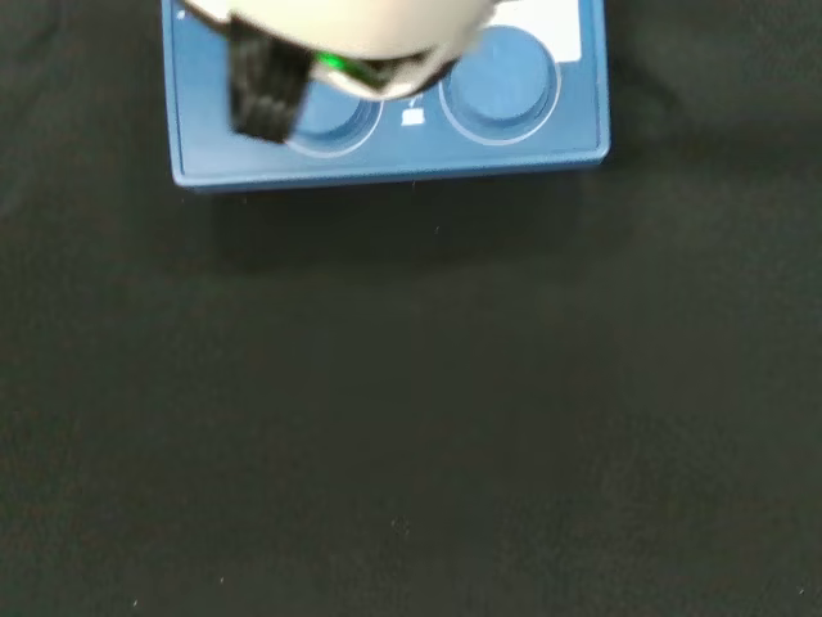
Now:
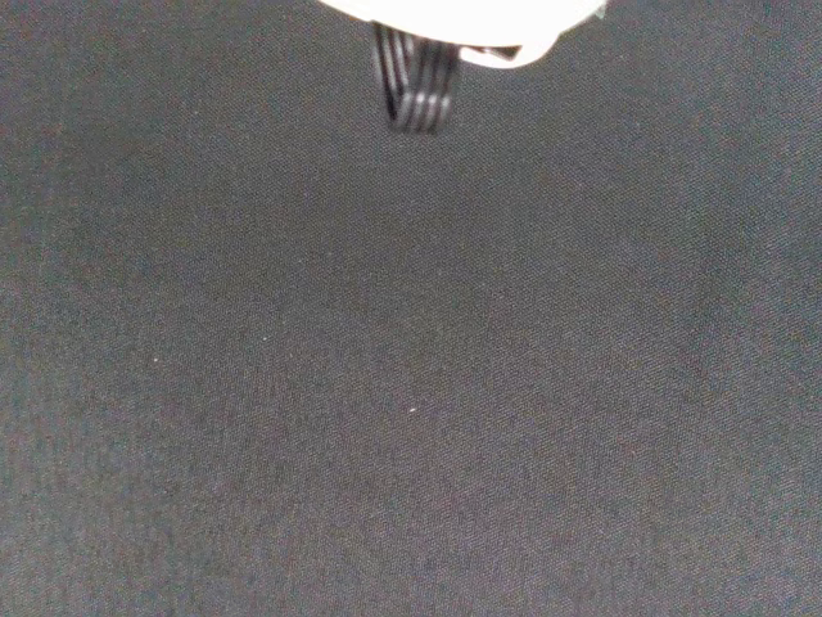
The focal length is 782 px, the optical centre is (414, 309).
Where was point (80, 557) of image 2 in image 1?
out of view
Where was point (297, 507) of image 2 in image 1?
out of view
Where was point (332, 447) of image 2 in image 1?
out of view
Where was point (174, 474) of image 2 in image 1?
out of view
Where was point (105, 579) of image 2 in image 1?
out of view
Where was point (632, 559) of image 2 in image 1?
out of view
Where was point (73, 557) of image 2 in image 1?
out of view
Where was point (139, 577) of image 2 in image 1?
out of view
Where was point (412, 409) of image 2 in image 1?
out of view
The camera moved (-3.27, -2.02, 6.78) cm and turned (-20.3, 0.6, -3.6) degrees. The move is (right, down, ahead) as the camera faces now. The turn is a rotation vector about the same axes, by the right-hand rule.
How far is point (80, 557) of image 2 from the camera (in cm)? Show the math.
Match in image 1: out of view, so can't triangulate
Depth by eye ≈ 22.8 cm
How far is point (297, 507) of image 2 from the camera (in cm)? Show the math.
Match in image 1: out of view, so can't triangulate
Depth by eye ≈ 22.5 cm
